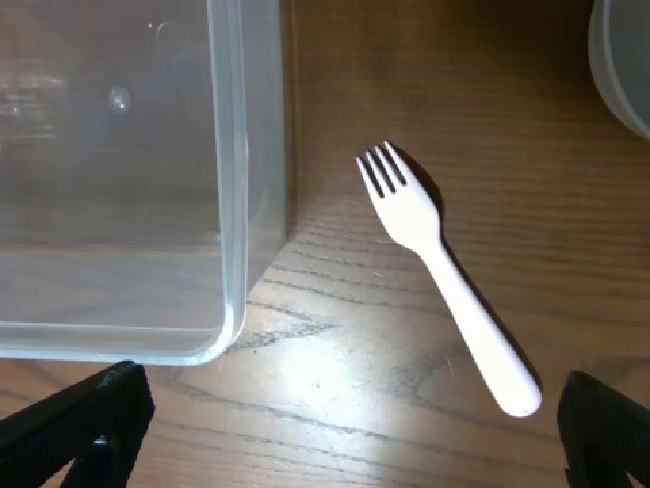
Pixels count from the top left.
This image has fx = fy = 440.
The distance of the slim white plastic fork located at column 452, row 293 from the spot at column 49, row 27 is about 24 cm.
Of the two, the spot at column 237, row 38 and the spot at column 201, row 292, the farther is the spot at column 201, row 292.
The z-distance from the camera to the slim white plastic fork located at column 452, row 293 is 22 cm.
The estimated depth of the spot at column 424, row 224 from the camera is 21 cm.
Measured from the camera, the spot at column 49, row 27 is 23 cm away.
